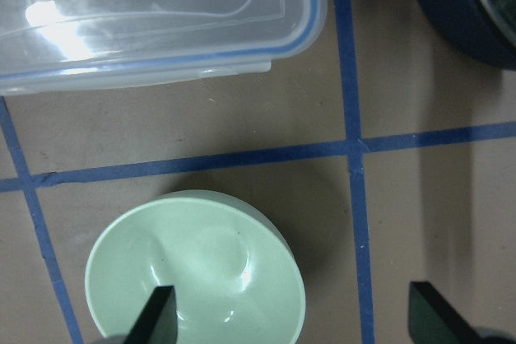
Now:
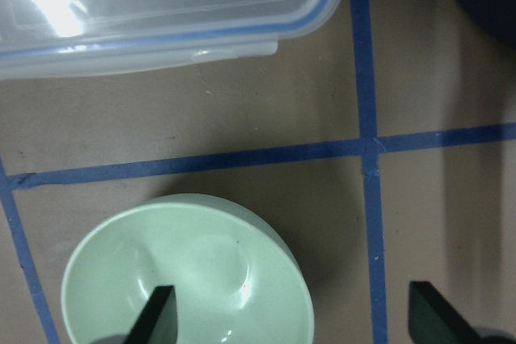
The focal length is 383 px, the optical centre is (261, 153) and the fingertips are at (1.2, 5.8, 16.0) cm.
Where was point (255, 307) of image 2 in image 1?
[254, 291]
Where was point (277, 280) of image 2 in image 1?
[274, 267]
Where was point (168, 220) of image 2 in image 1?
[176, 213]
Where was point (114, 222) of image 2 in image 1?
[129, 216]
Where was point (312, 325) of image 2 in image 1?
[304, 308]
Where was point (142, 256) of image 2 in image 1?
[154, 246]
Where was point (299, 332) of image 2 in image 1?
[292, 314]
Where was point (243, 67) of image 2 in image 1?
[242, 78]
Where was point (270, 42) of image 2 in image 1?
[264, 62]
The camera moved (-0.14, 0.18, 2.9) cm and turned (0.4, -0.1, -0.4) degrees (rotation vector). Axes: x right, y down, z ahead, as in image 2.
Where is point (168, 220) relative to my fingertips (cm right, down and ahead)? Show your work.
In image 1: (176, 213)
Lens distortion: small
With the camera's turn undone = (176, 213) rotated by (-0.4, 0.1, 0.4) degrees = (176, 215)
Disparity in x = 176 - 168 = 8 px, too small to triangulate
Depth ≈ 24.0 cm
Right of the camera = (x - centre x) × depth / focal length = (168 - 261) × 24.0 / 383 = -5.8 cm
Down from the camera = (y - centre y) × depth / focal length = (220 - 153) × 24.0 / 383 = 4.2 cm
Offset = (right, down, depth) - fingertips = (-5.8, 4.2, 24.0) - (1.2, 5.8, 16.0) = (-7.0, -1.6, 8.0) cm
Between the fingers? no
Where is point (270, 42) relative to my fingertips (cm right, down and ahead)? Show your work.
In image 1: (264, 62)
Lens distortion: small
With the camera's turn undone = (264, 62) rotated by (-0.4, 0.1, 0.4) degrees = (265, 65)
Disparity in y = 65 - 42 = 23 px
Pixels from centre = 65 - 153 = -88 px
Depth = (focal length × move down - pixels from centre × move ahead) / disparity = (383 × 0.18 - (-88) × 2.9) / 23 = (68.94 - (-255.2)) / 23 = 324.14 / 23 = 14.1 cm
Right of the camera = (x - centre x) × depth / focal length = (270 - 261) × 14.1 / 383 = 0.3 cm
Down from the camera = (y - centre y) × depth / focal length = (42 - 153) × 14.1 / 383 = -4.1 cm
Offset = (right, down, depth) - fingertips = (0.3, -4.1, 14.1) - (1.2, 5.8, 16.0) = (-0.9, -9.9, -1.9) cm
Between the fingers? no
